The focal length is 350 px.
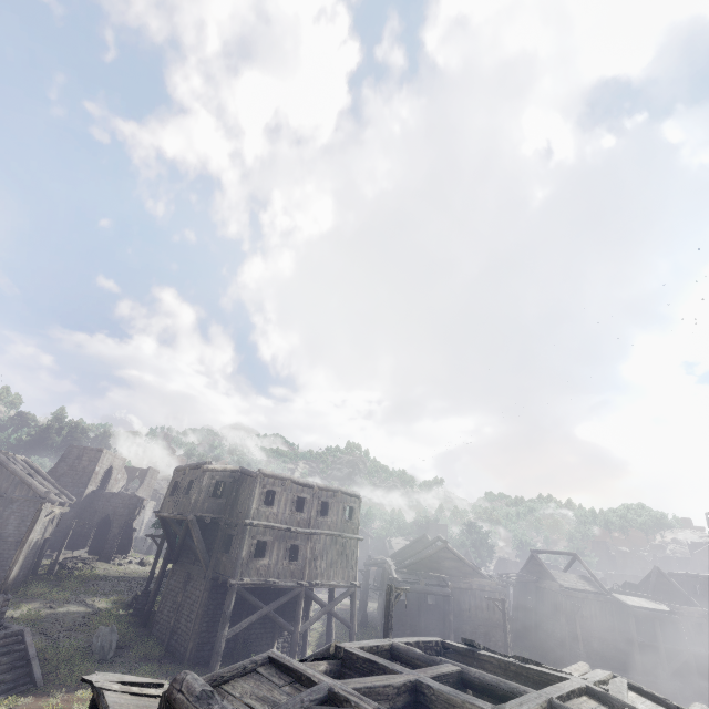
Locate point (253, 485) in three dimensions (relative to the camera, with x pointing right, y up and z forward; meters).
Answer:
(-6.03, -7.81, 21.08)

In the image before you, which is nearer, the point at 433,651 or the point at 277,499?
the point at 433,651

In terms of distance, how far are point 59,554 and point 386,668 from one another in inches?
1429

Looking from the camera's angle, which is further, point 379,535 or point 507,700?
point 379,535

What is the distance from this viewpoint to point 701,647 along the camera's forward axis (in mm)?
33031

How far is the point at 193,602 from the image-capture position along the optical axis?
19.7 m

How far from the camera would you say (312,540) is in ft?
74.6

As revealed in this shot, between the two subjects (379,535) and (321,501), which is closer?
(321,501)

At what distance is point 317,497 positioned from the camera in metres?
24.0

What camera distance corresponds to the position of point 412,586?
28.8m

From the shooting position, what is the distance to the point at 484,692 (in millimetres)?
8820

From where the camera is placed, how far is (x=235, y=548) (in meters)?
19.6

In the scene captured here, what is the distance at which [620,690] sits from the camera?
945 cm

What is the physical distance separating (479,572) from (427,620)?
5988 mm

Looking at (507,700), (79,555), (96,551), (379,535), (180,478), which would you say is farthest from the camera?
(379,535)

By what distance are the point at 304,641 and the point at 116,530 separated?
2906 cm

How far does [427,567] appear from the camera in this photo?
103 ft

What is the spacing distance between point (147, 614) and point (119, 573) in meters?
16.1

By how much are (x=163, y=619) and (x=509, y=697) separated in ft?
68.7

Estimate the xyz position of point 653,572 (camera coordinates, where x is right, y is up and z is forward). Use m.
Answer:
(33.50, -24.43, 39.78)

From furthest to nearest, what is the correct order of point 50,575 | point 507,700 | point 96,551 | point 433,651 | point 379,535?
point 379,535, point 96,551, point 50,575, point 433,651, point 507,700

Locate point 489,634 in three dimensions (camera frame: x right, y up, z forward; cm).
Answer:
(1099, -2283, 2894)

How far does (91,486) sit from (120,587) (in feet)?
49.8
